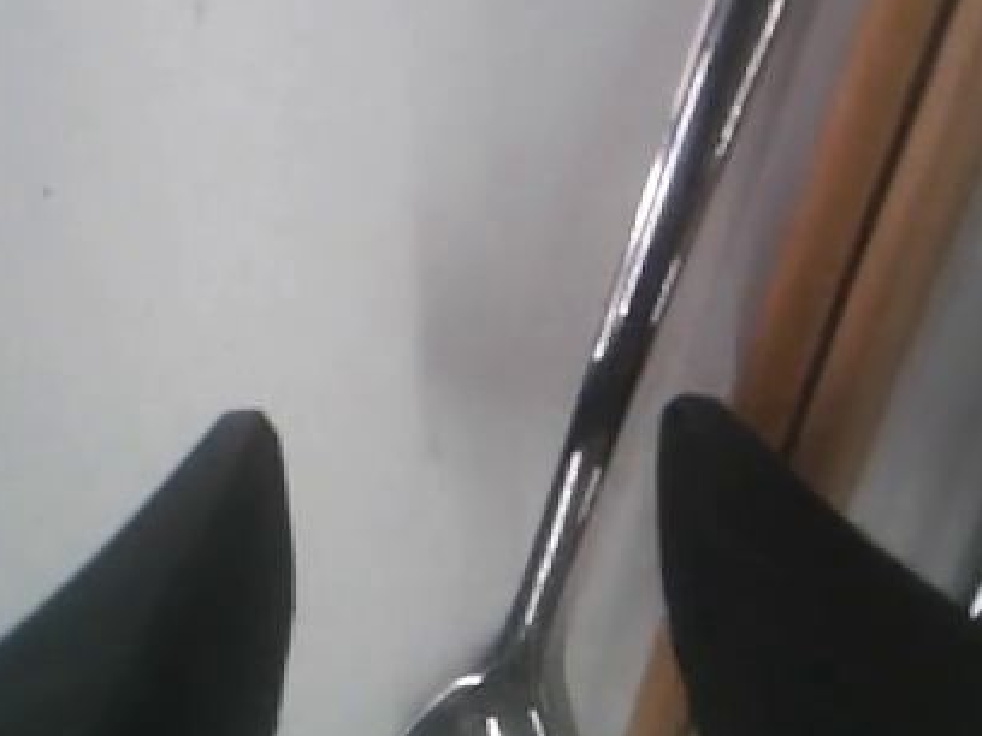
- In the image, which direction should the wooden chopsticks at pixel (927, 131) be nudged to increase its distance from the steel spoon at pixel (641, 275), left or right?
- right
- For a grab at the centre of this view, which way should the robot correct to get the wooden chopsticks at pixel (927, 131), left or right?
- right
